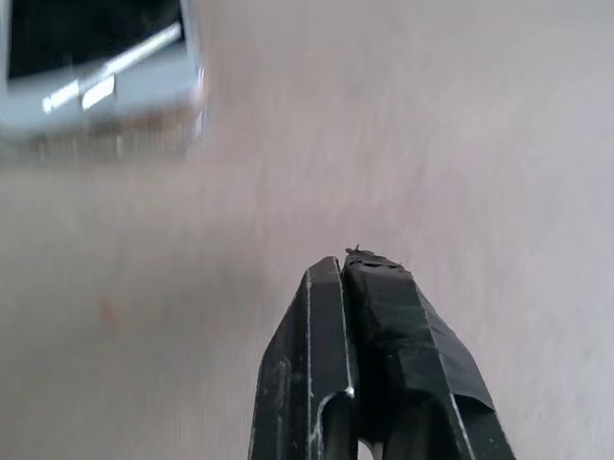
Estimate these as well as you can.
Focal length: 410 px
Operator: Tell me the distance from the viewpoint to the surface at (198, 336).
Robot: 0.106 metres
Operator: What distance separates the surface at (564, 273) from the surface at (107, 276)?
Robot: 0.133 metres
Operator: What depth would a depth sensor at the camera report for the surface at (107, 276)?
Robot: 0.112 metres
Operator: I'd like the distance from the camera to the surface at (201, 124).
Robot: 0.131 metres
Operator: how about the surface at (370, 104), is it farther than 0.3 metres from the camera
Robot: no
